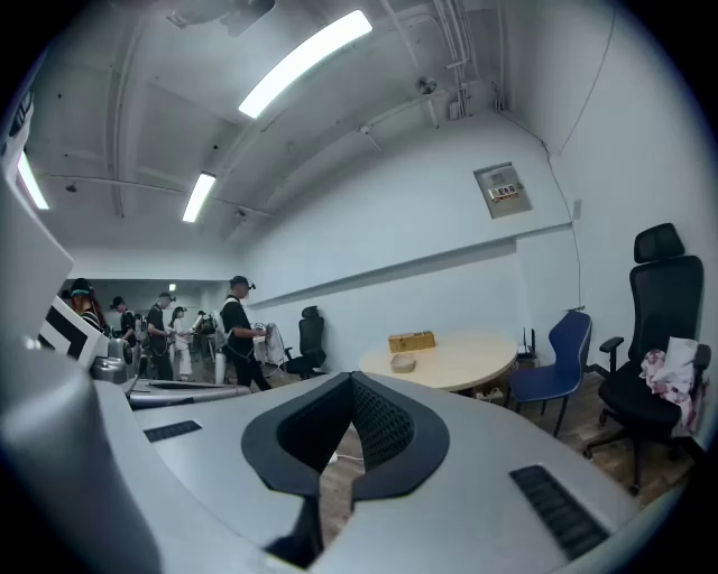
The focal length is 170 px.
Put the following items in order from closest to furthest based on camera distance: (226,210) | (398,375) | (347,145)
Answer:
(398,375), (347,145), (226,210)

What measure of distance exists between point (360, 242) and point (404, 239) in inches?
21.22

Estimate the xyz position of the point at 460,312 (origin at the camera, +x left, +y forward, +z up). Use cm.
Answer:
(-107.1, 160.8, -26.8)

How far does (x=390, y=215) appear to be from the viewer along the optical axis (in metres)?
1.82

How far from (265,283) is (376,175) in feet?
8.88

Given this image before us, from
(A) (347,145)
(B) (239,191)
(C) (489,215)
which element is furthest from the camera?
(B) (239,191)

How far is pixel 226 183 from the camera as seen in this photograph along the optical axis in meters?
2.03

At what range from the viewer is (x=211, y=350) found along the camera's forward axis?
3793 millimetres

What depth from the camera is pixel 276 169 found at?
6.878 feet

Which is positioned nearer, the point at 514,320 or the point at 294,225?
the point at 514,320

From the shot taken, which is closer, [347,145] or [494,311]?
[494,311]

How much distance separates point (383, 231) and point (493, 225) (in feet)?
3.76

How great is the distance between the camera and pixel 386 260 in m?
1.87

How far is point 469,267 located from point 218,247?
4780mm

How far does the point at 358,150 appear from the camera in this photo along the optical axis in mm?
1922

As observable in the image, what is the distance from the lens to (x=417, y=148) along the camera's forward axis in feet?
5.32

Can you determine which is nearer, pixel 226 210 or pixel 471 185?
pixel 471 185

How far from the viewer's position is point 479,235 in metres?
1.38

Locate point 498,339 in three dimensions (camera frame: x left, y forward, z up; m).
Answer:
(-0.850, 0.830, -0.318)

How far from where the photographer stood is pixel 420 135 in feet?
5.21

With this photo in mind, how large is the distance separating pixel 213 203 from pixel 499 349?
4248 mm

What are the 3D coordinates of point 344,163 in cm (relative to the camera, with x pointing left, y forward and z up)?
(18.7, 210.8, 177.0)

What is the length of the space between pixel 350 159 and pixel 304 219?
1126 millimetres
